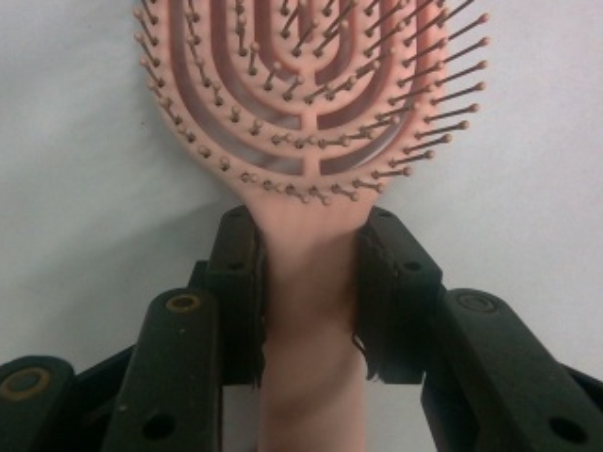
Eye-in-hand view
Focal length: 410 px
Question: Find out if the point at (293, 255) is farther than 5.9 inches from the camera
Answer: Nope

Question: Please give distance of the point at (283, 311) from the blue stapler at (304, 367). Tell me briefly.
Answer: There isn't a blue stapler in this view.

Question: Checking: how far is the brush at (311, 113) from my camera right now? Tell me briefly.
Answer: It's about 3.3 inches away.

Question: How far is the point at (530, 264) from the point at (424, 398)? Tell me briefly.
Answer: They're about 2.6 inches apart.

